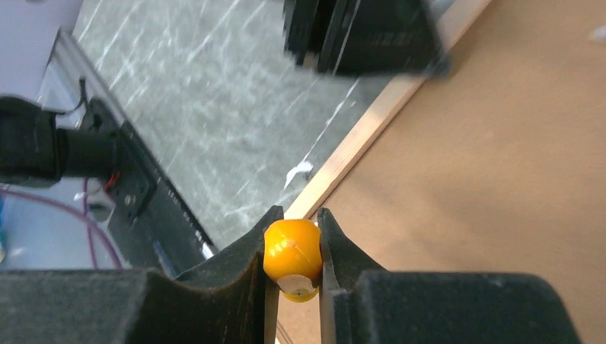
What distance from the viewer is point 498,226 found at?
18.7 centimetres

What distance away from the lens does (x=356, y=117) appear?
0.250 meters

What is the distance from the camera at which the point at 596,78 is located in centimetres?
16.2

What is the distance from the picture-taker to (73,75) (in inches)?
21.15

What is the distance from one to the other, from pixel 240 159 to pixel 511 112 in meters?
0.225

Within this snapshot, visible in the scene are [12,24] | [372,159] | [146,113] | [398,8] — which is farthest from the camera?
[12,24]

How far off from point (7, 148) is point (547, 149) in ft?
1.466

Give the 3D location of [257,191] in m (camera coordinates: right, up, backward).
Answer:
(-0.041, -0.017, -0.305)

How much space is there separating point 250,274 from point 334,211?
0.186 meters

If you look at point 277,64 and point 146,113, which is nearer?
point 277,64

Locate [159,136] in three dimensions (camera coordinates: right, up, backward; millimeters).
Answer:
(-171, 42, -399)

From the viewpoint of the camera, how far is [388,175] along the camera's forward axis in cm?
23.0

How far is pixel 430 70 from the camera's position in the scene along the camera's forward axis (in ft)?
0.624

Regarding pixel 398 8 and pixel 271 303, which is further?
pixel 398 8

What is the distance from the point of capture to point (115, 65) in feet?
1.531

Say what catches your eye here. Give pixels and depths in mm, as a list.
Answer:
- small orange knob (291, 250): 89 mm

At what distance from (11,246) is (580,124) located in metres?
0.917

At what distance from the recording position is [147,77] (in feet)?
1.376
